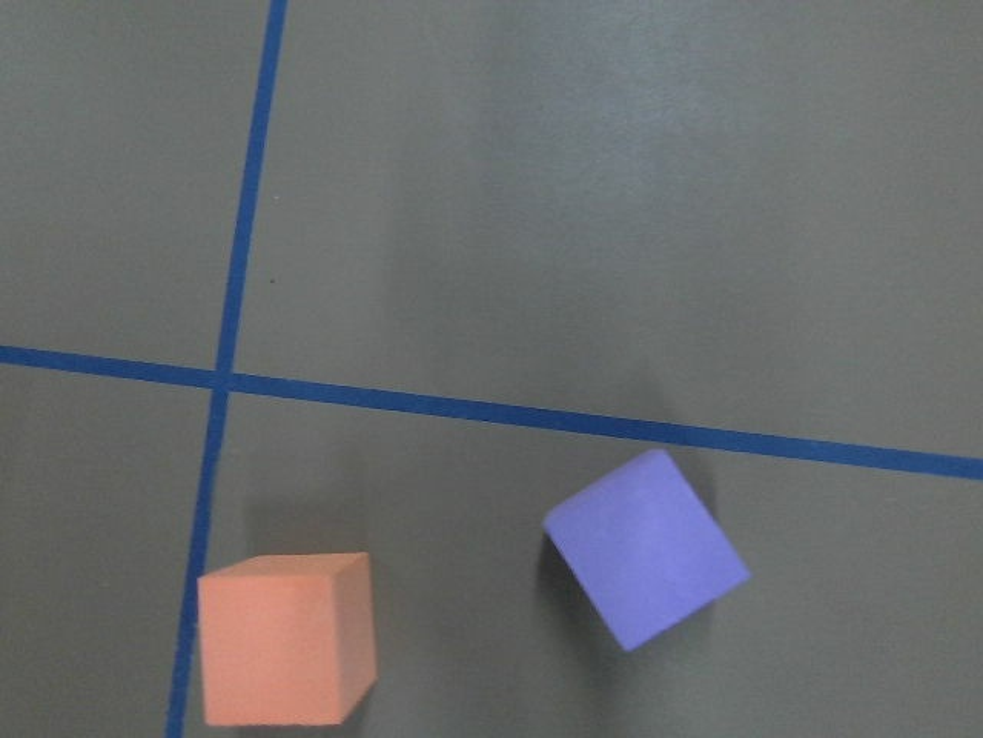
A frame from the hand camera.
After a quarter turn to the left, which edge would the purple block seen at column 650, row 557 be closer to, the top or bottom?
top
Of the two ends of the x-interval covering the purple block seen at column 650, row 557 and the orange block seen at column 287, row 631, which, left or right, is set by the orange block seen at column 287, row 631?
left
Would a person facing the camera need to reach to their right to get the orange block seen at column 287, row 631?
yes
